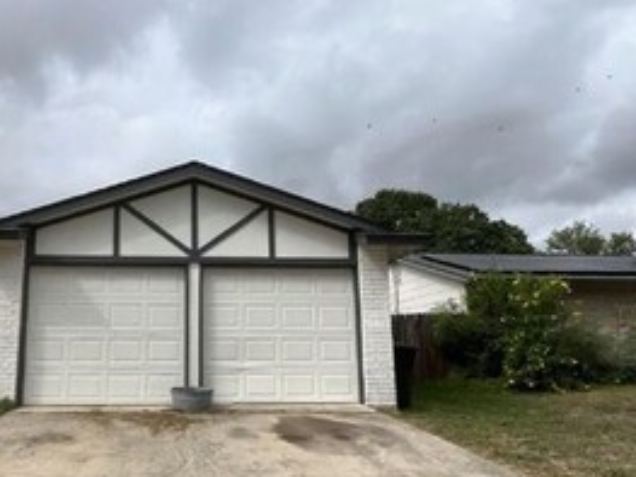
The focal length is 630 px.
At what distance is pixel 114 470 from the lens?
532cm

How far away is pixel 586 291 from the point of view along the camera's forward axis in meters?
17.5

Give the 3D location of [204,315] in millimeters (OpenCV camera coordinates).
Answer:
(-1856, 1241, 9743)

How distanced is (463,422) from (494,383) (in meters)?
5.44

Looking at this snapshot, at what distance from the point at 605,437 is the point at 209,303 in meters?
5.55

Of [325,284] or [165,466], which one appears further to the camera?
[325,284]

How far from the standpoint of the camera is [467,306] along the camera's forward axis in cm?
1506

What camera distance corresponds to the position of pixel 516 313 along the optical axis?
13.9 metres

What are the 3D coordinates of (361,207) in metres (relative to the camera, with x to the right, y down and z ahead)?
(2.19, -1.76, 38.49)

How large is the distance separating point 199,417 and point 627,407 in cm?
709

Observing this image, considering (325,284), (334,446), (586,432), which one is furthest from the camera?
(325,284)

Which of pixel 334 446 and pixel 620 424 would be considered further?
pixel 620 424

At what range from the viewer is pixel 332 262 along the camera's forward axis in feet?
34.2

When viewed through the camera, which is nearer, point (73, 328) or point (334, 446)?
point (334, 446)

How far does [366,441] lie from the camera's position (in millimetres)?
7105

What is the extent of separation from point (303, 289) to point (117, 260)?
3031mm

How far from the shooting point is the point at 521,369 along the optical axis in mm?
13425

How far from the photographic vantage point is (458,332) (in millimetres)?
15025

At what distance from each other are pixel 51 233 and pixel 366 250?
5.08 meters

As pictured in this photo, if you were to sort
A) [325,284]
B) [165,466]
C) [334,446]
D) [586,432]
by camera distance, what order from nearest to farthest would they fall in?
[165,466] < [334,446] < [586,432] < [325,284]

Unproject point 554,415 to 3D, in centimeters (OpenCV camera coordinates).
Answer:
(339, 266, 1005)

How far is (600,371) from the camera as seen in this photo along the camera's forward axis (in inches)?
587

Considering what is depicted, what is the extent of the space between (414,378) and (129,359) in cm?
781
